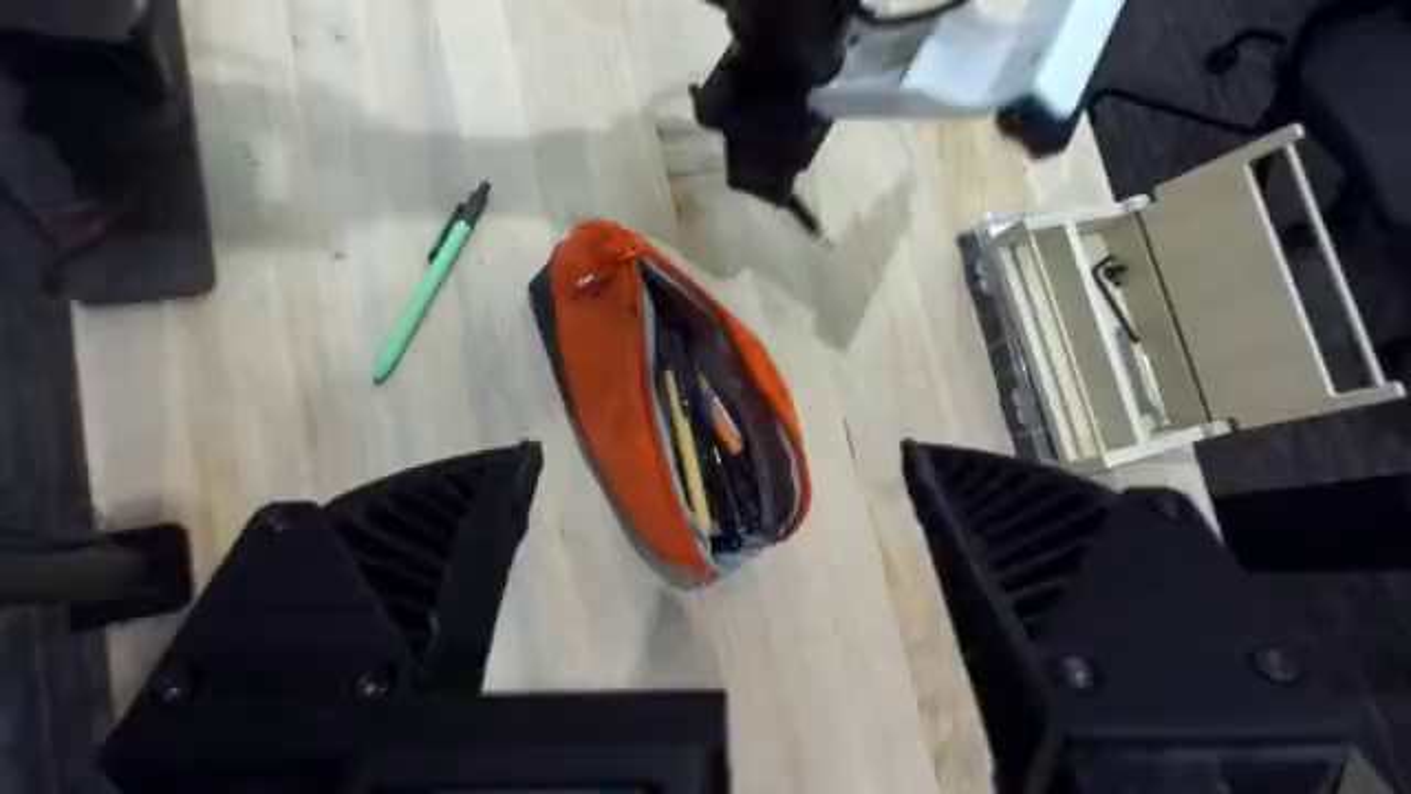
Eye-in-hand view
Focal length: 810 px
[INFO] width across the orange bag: 12.4 cm
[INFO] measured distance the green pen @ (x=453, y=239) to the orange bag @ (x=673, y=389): 17.1 cm
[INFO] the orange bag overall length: 22.1 cm
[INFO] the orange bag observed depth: 50.1 cm
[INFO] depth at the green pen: 51.4 cm
